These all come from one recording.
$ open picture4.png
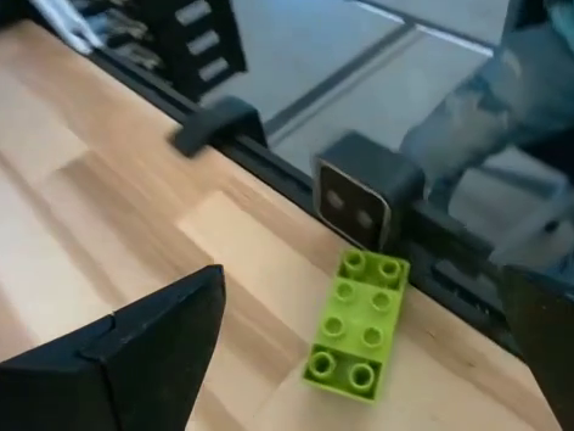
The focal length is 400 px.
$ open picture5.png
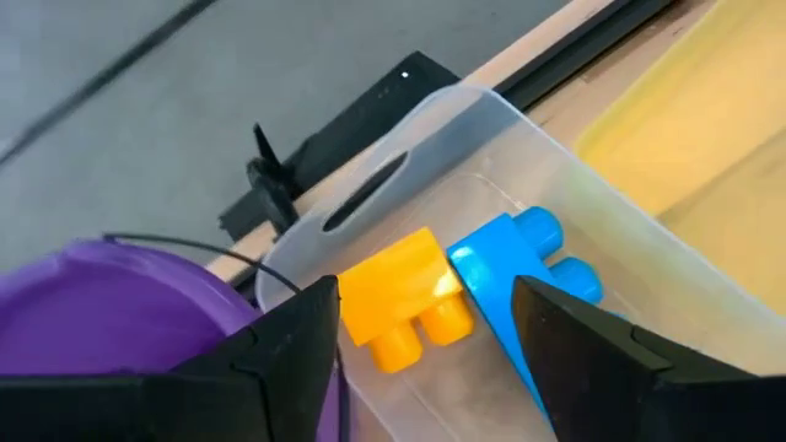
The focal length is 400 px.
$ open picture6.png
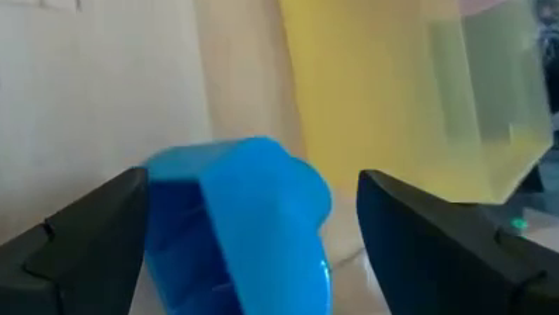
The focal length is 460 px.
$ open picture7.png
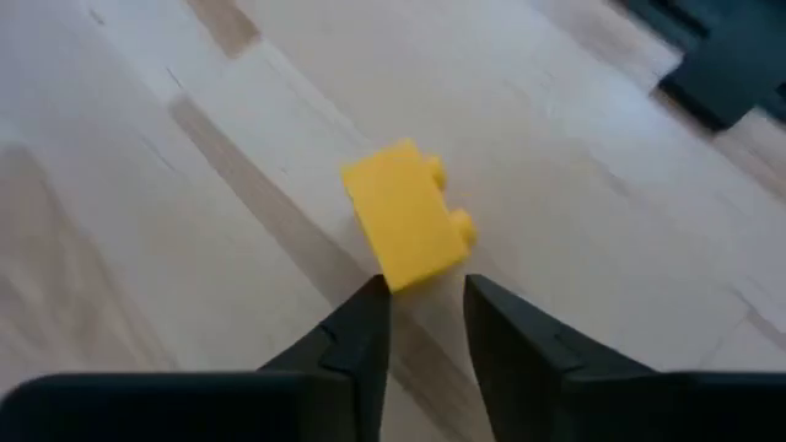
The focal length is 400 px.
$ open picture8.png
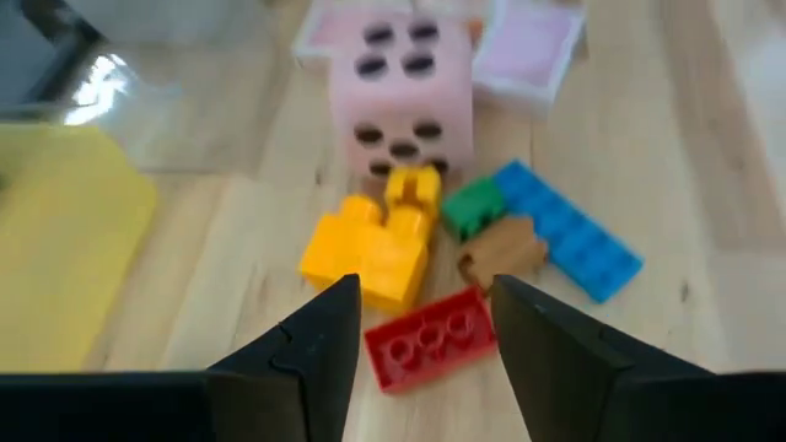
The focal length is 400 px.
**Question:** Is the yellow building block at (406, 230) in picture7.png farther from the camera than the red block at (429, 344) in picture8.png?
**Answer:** no

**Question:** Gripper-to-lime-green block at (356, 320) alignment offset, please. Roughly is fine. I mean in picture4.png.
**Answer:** 0 cm left, 4 cm down

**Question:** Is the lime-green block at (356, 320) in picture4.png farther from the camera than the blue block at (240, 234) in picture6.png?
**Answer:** yes

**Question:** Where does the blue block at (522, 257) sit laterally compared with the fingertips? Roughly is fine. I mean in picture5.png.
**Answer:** 5 cm right

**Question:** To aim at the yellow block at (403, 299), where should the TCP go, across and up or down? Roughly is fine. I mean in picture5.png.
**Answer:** 1 cm left, 5 cm down

